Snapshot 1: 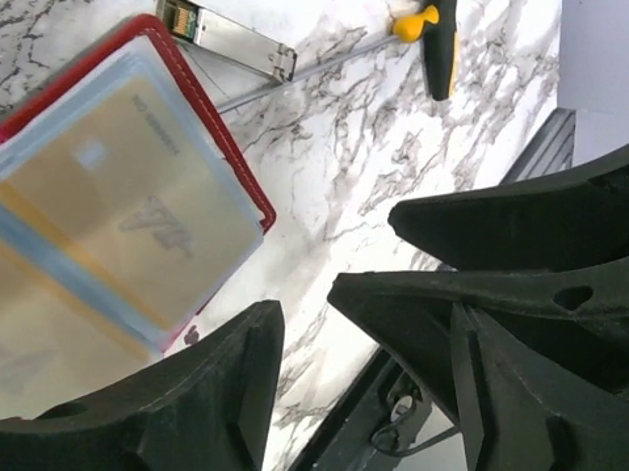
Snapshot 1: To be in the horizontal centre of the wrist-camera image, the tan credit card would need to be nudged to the right.
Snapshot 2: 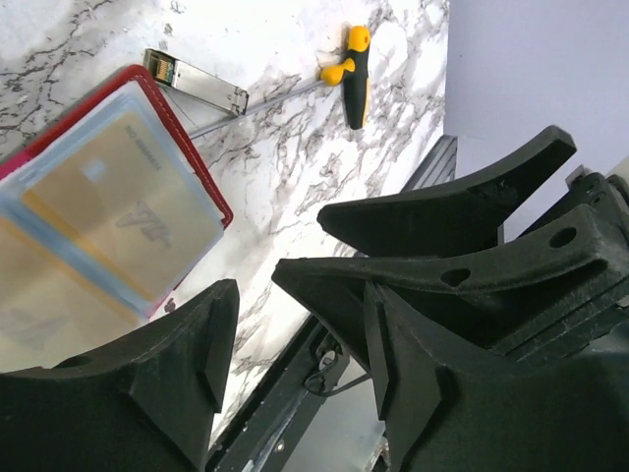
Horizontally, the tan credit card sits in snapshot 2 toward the left.
